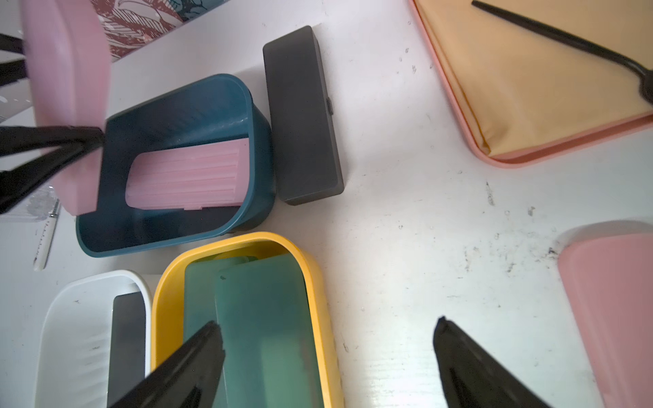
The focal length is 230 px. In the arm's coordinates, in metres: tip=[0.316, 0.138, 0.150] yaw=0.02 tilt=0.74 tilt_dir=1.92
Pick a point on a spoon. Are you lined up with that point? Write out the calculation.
Spoon: at (538, 27)
Spot straight below the gripper: (368, 290)
Offset right in the picture ≈ 0.169 m
Offset up in the picture ≈ 0.228 m
Picture right, in the arm's axes = (cos(yaw), sin(yaw)) = (cos(0.02), sin(0.02)) = (1.000, 0.020)
Picture up, in the arm's axes = (-sin(yaw), cos(yaw)) = (-0.020, 1.000)
Move = offset right · picture right + offset up · picture up = 0.169 · (1.000, 0.020) + 0.228 · (-0.020, 1.000) = (0.164, 0.231) m
Target = tip + move = (0.316, 0.138) + (0.164, 0.231) = (0.480, 0.369) m
Length of the move = √(0.164² + 0.231²) = 0.283 m
Lined up (within 0.02 m)? 0.283 ≥ 0.02, so no
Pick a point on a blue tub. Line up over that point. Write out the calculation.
Blue tub: at (207, 112)
Spot straight below the gripper: (368, 290)
Offset right in the picture ≈ -0.196 m
Offset up in the picture ≈ 0.199 m
Picture right, in the arm's axes = (cos(yaw), sin(yaw)) = (cos(0.02), sin(0.02)) = (1.000, 0.020)
Picture up, in the arm's axes = (-sin(yaw), cos(yaw)) = (-0.020, 1.000)
Move = offset right · picture right + offset up · picture up = -0.196 · (1.000, 0.020) + 0.199 · (-0.020, 1.000) = (-0.200, 0.195) m
Target = tip + move = (0.316, 0.138) + (-0.200, 0.195) = (0.116, 0.333) m
Length of the move = √((-0.200)² + 0.195²) = 0.279 m
Lined up to begin with (within 0.02 m)? 0.279 ≥ 0.02, so no
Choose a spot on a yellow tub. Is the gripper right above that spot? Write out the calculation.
Yellow tub: at (262, 245)
Spot straight below the gripper: (368, 290)
Offset right in the picture ≈ -0.090 m
Offset up in the picture ≈ 0.039 m
Picture right, in the arm's axes = (cos(yaw), sin(yaw)) = (cos(0.02), sin(0.02)) = (1.000, 0.020)
Picture up, in the arm's axes = (-sin(yaw), cos(yaw)) = (-0.020, 1.000)
Move = offset right · picture right + offset up · picture up = -0.090 · (1.000, 0.020) + 0.039 · (-0.020, 1.000) = (-0.091, 0.037) m
Target = tip + move = (0.316, 0.138) + (-0.091, 0.037) = (0.225, 0.175) m
Length of the move = √((-0.091)² + 0.037²) = 0.098 m
Lined up (within 0.02 m)? 0.098 ≥ 0.02, so no
